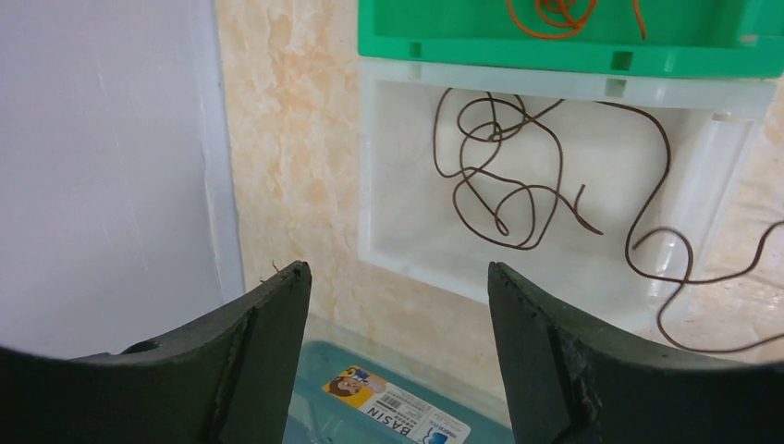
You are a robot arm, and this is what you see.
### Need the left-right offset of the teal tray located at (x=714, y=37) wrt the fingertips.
13.8 centimetres right

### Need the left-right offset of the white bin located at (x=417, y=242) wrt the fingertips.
1.2 centimetres right

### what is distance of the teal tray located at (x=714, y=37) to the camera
roughly 17.3 centimetres

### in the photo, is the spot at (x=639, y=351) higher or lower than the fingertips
lower

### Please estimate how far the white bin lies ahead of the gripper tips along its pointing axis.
roughly 7.4 centimetres

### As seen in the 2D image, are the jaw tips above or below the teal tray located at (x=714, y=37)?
below

